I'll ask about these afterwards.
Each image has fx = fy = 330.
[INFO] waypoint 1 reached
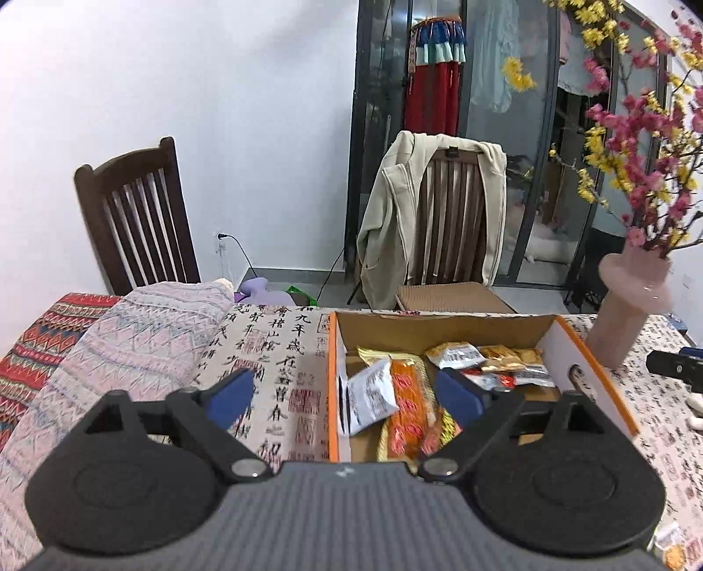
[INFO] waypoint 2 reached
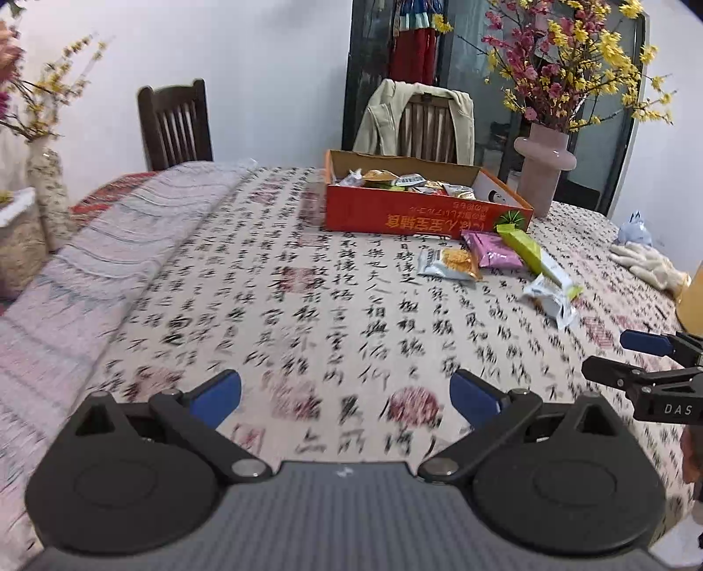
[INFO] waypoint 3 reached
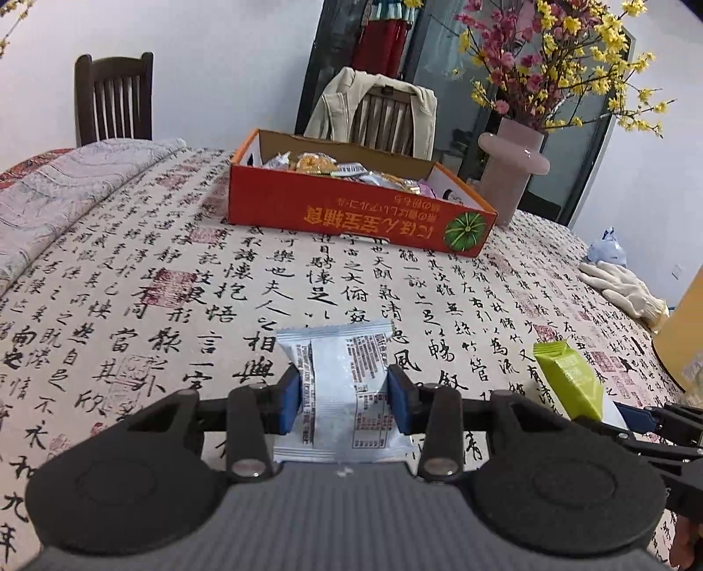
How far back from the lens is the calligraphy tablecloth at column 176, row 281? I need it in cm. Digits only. 24.4
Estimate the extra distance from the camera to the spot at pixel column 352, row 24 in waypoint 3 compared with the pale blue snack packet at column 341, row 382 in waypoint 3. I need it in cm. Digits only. 122.7
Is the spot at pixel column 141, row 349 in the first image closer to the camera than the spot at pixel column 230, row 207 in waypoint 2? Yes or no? Yes
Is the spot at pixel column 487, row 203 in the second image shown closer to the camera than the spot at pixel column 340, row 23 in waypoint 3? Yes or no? Yes
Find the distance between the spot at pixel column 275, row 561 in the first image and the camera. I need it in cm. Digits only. 3.6
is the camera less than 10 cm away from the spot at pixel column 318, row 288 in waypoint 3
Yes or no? No
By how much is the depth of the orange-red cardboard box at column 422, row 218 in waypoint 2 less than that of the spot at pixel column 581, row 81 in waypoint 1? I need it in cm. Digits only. 129.2
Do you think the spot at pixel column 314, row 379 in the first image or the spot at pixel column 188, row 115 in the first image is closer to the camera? spot at pixel column 314, row 379 in the first image
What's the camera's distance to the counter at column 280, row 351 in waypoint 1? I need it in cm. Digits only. 40.5
